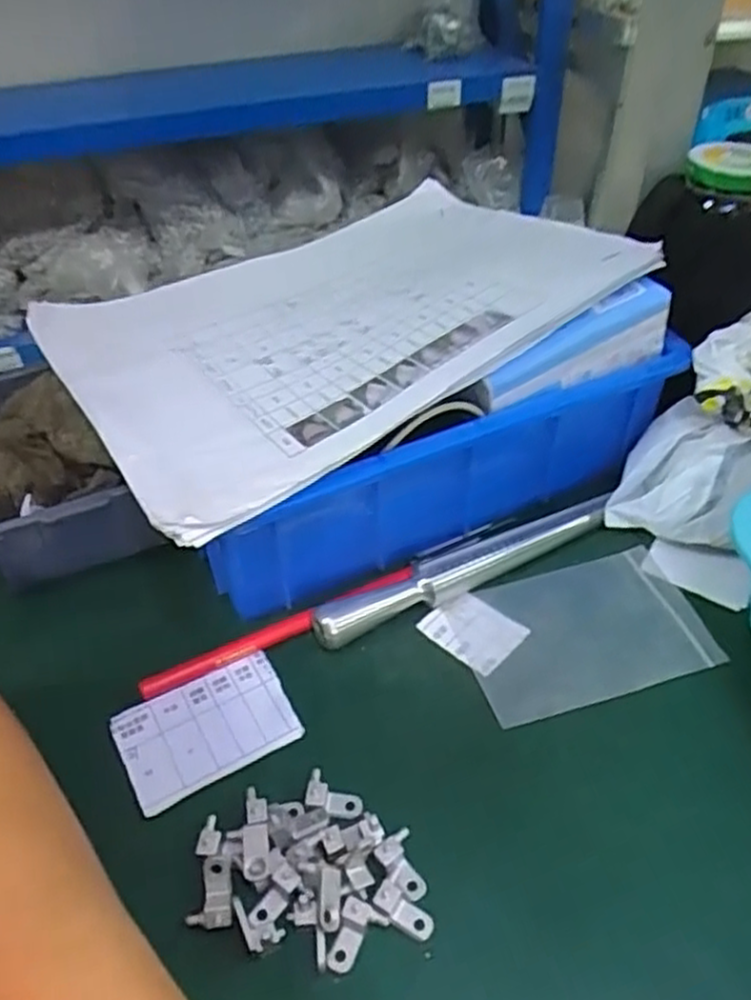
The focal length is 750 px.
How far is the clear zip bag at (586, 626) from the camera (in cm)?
38.8
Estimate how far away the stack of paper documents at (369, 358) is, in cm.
42.6
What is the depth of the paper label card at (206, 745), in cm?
35.1
